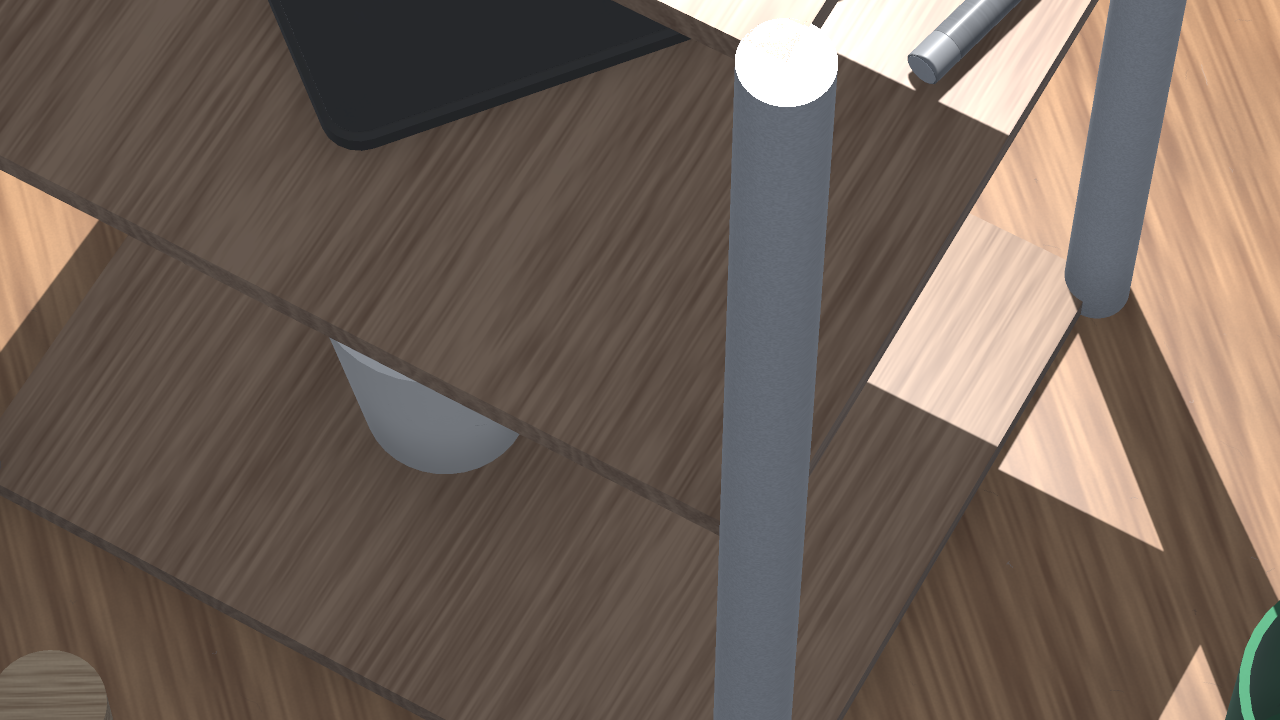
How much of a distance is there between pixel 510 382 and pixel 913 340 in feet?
0.97

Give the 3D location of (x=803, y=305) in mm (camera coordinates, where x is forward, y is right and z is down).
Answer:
(1049, 37, -12)

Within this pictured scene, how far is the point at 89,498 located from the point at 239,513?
1.85 inches

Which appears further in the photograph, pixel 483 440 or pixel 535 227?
pixel 483 440

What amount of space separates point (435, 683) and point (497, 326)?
0.24 meters

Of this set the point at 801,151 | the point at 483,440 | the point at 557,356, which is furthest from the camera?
the point at 483,440

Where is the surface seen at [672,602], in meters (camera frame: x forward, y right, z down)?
(1.434, 0.010, 0.074)

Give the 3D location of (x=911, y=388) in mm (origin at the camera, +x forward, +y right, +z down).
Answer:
(1467, 85, 9)

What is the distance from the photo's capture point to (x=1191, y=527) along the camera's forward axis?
4.774 ft

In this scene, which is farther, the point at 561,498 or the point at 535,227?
the point at 561,498

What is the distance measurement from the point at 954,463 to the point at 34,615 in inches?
11.35

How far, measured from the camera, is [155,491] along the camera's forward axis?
1451 mm

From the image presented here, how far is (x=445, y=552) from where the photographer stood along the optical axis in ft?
4.73

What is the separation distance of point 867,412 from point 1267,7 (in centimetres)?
20.5

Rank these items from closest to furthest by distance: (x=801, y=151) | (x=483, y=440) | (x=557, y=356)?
(x=801, y=151) < (x=557, y=356) < (x=483, y=440)

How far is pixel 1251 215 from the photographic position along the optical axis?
4.939ft

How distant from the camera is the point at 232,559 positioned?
1441 millimetres

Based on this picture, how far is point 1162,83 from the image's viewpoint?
136.2 centimetres

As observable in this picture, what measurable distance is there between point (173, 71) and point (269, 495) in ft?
0.78

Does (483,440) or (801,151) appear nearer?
(801,151)

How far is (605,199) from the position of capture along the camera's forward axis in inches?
48.33

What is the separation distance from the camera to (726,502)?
1150 millimetres

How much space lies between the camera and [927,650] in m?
1.44
